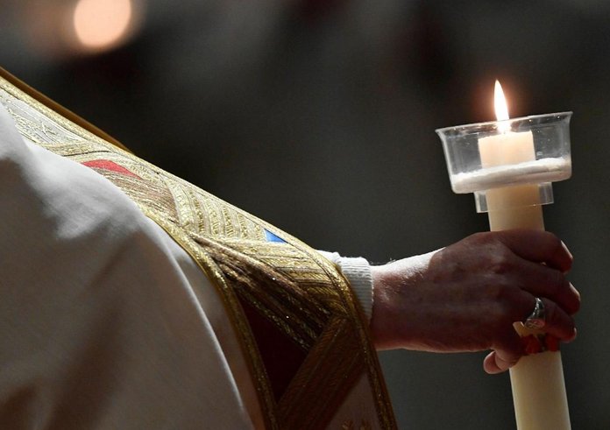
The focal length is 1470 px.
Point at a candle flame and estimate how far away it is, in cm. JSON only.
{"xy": [500, 108], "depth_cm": 111.8}
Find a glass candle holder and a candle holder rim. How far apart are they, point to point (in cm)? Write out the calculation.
Glass candle holder: at (508, 154), depth ≈ 104.8 cm
Candle holder rim: at (503, 121), depth ≈ 105.9 cm
Gap in the image plane ≈ 2.5 cm
Depth gap = 105.9 - 104.8 = 1.1 cm
Straight-line distance = √(gap in the image plane² + depth gap²) = √(2.5² + 1.1²) = 2.7 cm
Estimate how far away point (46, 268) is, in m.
0.92
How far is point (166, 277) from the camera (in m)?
0.94
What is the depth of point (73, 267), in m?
0.92
